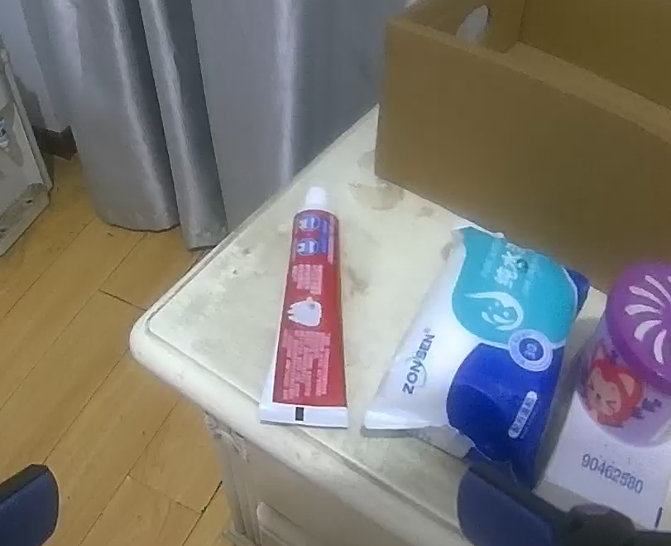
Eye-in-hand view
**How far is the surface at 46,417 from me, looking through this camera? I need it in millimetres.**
899 mm.

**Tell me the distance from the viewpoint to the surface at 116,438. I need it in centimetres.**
88.7 cm.

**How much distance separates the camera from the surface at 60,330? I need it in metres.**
1.008 m.

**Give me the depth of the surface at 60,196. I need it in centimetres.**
123.0 cm.

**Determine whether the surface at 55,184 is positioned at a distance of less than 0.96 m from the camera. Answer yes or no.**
No.

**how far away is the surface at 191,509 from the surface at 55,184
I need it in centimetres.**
79.9 cm.

